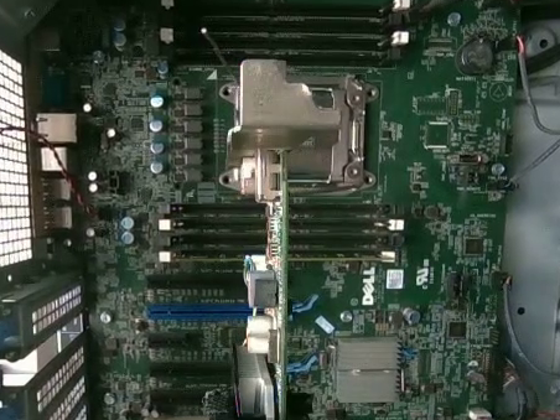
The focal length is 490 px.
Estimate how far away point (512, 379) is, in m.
0.342
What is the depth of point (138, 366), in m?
0.340
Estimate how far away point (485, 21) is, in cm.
31.2
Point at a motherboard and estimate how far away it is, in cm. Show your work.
Location: (390, 291)
Edge pixels: (89, 220), (503, 220)
Apparent size = 503 - 89 = 414 px
Actual size ≈ 27.9 cm
Distance = focal length · actual size / apparent size = 490 · 27.9 / 414 = 33.0 cm
